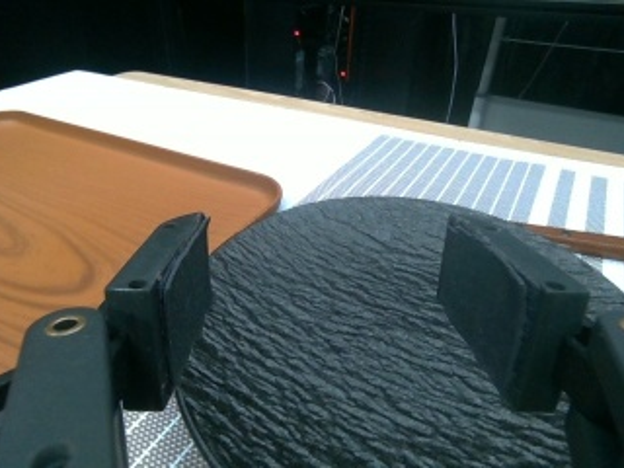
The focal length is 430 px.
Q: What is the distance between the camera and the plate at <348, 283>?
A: 229mm
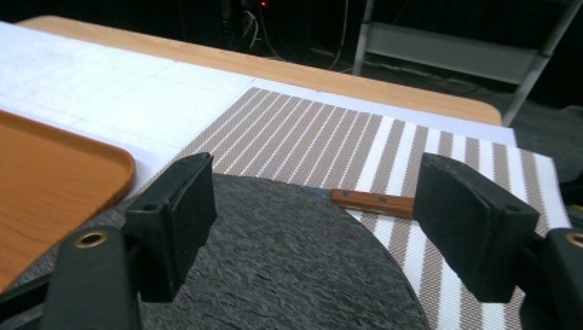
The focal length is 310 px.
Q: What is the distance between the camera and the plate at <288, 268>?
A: 178mm
